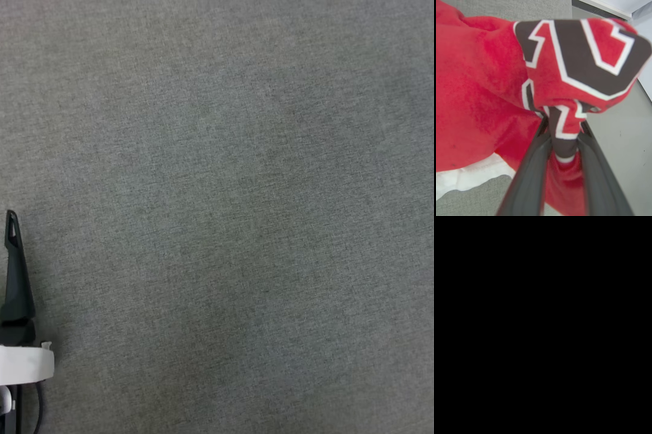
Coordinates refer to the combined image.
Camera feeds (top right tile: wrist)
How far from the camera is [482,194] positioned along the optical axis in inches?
6.48

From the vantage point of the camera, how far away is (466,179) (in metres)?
0.153

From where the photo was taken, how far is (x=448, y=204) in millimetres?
153

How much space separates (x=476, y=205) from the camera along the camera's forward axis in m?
0.163

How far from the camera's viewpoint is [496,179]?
0.169m

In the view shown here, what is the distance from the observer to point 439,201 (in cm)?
15.0

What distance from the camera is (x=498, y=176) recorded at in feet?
0.557
